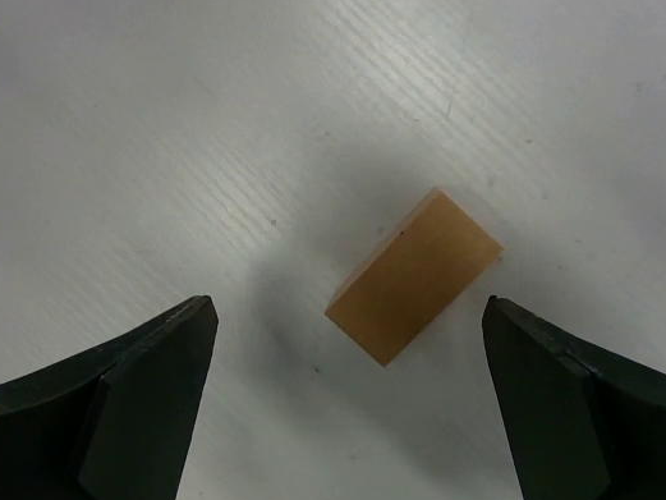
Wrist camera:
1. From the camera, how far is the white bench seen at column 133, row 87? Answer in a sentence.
Relative to the camera, the white bench seen at column 133, row 87 sits at a depth of 18.2 cm.
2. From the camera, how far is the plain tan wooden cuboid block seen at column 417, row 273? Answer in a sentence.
Relative to the camera, the plain tan wooden cuboid block seen at column 417, row 273 sits at a depth of 15.4 cm.
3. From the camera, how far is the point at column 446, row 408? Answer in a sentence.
Relative to the camera, the point at column 446, row 408 sits at a depth of 18.3 cm.
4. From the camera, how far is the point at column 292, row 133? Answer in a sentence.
Relative to the camera, the point at column 292, row 133 sits at a depth of 17.6 cm.
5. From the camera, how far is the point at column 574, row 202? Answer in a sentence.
Relative to the camera, the point at column 574, row 202 sits at a depth of 16.5 cm.
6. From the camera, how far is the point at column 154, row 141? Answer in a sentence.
Relative to the camera, the point at column 154, row 141 sits at a depth of 18.4 cm.
